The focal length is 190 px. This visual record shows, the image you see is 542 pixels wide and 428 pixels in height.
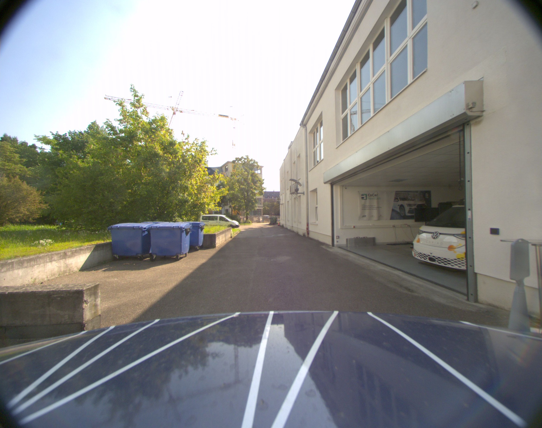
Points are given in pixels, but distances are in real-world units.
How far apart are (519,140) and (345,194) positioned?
691 centimetres

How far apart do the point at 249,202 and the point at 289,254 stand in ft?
101

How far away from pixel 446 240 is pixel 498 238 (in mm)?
2180

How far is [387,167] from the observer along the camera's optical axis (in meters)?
5.40

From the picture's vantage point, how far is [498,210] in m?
2.91

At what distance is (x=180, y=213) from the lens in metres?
13.0

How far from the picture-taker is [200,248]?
8.79m

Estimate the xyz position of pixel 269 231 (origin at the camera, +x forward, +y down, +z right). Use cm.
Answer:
(2056, 170, -24)

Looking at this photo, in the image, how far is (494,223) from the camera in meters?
2.96

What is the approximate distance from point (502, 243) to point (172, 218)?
44.0 ft

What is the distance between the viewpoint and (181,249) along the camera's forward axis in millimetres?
6873

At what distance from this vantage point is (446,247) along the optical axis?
15.8 feet

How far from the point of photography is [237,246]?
34.9ft

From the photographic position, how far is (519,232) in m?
2.68

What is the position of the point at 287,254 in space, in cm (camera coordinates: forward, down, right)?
(868, 175, 71)

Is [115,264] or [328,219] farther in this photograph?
[328,219]

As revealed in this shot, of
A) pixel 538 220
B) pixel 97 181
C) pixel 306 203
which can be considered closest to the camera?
pixel 538 220

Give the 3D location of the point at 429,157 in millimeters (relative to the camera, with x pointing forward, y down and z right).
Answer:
(4486, -1376, 3715)

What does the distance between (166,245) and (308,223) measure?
382 inches

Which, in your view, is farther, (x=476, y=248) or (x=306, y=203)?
(x=306, y=203)

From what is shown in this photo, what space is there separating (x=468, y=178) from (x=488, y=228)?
34.3 inches

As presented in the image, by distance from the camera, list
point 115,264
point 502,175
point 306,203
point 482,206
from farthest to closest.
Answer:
point 306,203
point 115,264
point 482,206
point 502,175

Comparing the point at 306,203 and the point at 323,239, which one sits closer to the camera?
the point at 323,239
